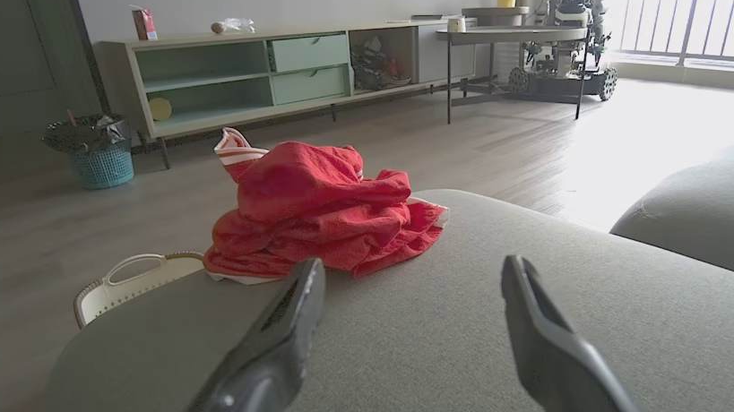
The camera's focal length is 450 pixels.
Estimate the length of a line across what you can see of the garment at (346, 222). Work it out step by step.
Physical span ≈ 19.6 cm
Opposite edges: (238, 206), (437, 237)
Span in pixels = √((437 − 238)² + (237 − 206)²) = 201 px
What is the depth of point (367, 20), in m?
2.653
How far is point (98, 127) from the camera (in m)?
1.607
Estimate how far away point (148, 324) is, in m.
0.370
